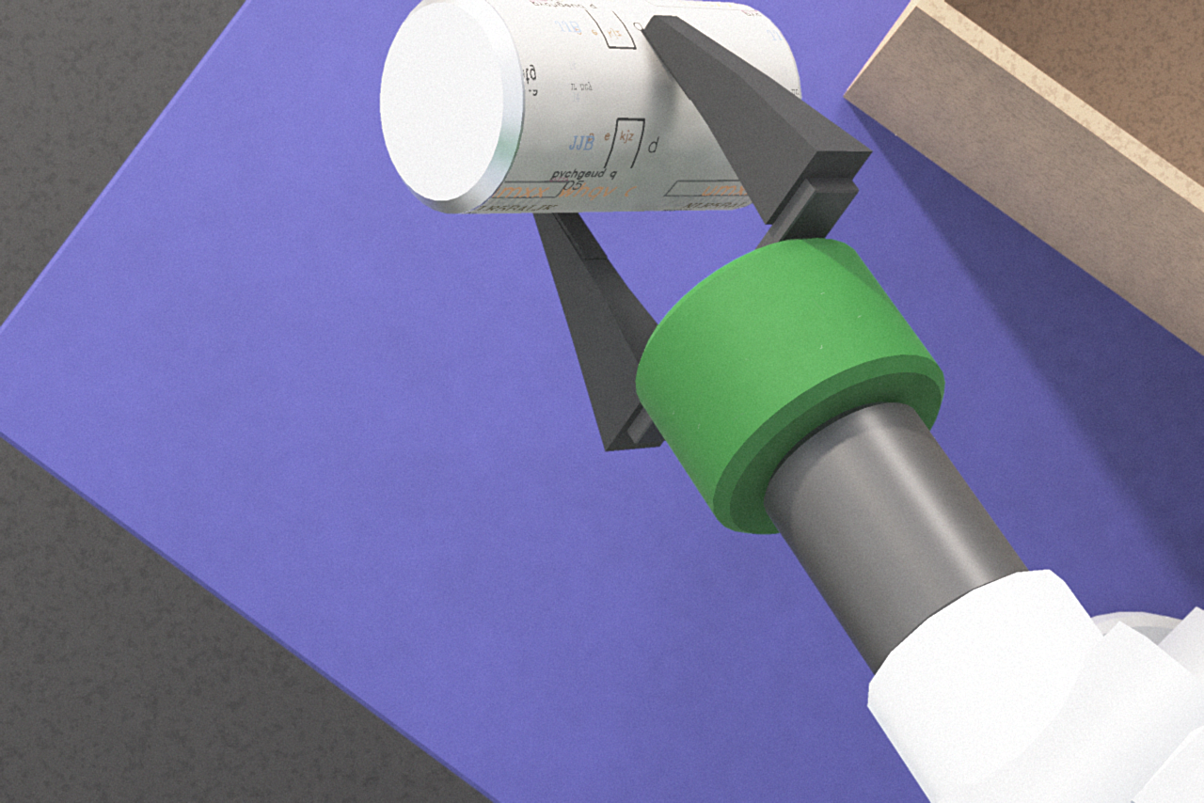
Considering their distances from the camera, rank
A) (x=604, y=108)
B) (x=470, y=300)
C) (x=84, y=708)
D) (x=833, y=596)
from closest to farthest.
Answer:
(x=833, y=596), (x=604, y=108), (x=470, y=300), (x=84, y=708)

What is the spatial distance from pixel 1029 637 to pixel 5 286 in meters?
1.298

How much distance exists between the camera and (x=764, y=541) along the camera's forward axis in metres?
1.130

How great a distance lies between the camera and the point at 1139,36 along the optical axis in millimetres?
1136

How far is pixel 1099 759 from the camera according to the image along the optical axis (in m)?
0.709

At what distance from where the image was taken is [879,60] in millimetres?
1029

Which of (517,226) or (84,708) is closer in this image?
(517,226)

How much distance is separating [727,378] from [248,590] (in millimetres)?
391

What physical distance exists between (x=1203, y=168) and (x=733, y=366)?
414mm

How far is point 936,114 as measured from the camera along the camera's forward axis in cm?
104.8

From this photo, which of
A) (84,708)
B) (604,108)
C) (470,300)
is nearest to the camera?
(604,108)

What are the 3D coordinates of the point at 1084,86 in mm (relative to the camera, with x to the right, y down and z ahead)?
(193, -126, 1135)

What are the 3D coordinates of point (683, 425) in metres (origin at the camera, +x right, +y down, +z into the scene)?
(0.023, 0.007, 0.799)

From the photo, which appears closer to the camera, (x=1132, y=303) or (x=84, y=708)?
(x=1132, y=303)

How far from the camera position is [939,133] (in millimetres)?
1076

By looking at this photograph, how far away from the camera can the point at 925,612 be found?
2.471 feet

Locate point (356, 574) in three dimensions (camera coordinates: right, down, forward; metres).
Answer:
(-0.097, 0.069, 1.126)

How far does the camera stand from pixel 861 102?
44.11 inches

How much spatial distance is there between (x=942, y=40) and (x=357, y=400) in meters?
0.308

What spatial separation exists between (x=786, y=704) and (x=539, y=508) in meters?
0.126

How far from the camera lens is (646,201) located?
87.1cm

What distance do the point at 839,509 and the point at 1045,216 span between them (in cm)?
34.8
